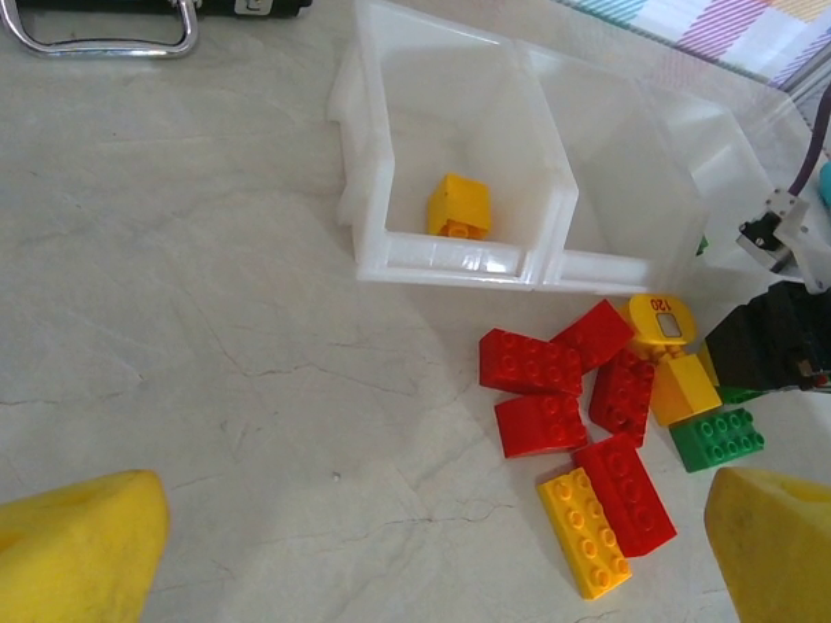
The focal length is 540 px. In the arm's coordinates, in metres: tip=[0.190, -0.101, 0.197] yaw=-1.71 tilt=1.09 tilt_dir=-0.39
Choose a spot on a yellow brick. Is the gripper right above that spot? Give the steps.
Yellow brick: at (683, 393)
Going straight down, the gripper lands at: (254, 585)
Offset right in the picture ≈ 0.254 m
Offset up in the picture ≈ 0.118 m
Picture right, in the arm's axes = (cos(yaw), sin(yaw)) = (cos(-1.71), sin(-1.71)) = (-0.139, -0.990)
Picture up, in the arm's axes = (-sin(yaw), cos(yaw)) = (0.990, -0.139)
Move = offset right × picture right + offset up × picture up = 0.254 × (-0.139, -0.990) + 0.118 × (0.990, -0.139) = (0.082, -0.268) m
New position = tip + move = (0.190, -0.101) + (0.082, -0.268) = (0.272, -0.369) m
Distance to move = √(0.082² + (-0.268)²) = 0.280 m
Lined up (within 0.02 m)? 0.280 ≥ 0.02, so no
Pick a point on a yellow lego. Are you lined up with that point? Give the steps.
Yellow lego: at (598, 564)
Going straight down, the gripper lands at: (254, 585)
Offset right in the picture ≈ 0.181 m
Offset up in the picture ≈ 0.015 m
Picture right, in the arm's axes = (cos(yaw), sin(yaw)) = (cos(-1.71), sin(-1.71)) = (-0.139, -0.990)
Picture up, in the arm's axes = (-sin(yaw), cos(yaw)) = (0.990, -0.139)
Move = offset right × picture right + offset up × picture up = 0.181 × (-0.139, -0.990) + 0.015 × (0.990, -0.139) = (-0.010, -0.181) m
New position = tip + move = (0.190, -0.101) + (-0.010, -0.181) = (0.180, -0.282) m
Distance to move = √((-0.010)² + (-0.181)²) = 0.181 m
Lined up (within 0.02 m)? 0.181 ≥ 0.02, so no
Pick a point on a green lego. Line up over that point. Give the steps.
Green lego: at (715, 438)
Going straight down, the gripper lands at: (254, 585)
Offset right in the picture ≈ 0.286 m
Offset up in the picture ≈ 0.096 m
Picture right, in the arm's axes = (cos(yaw), sin(yaw)) = (cos(-1.71), sin(-1.71)) = (-0.139, -0.990)
Picture up, in the arm's axes = (-sin(yaw), cos(yaw)) = (0.990, -0.139)
Move = offset right × picture right + offset up × picture up = 0.286 × (-0.139, -0.990) + 0.096 × (0.990, -0.139) = (0.055, -0.296) m
New position = tip + move = (0.190, -0.101) + (0.055, -0.296) = (0.245, -0.397) m
Distance to move = √(0.055² + (-0.296)²) = 0.301 m
Lined up before moving (within 0.02 m)? 0.301 ≥ 0.02, so no
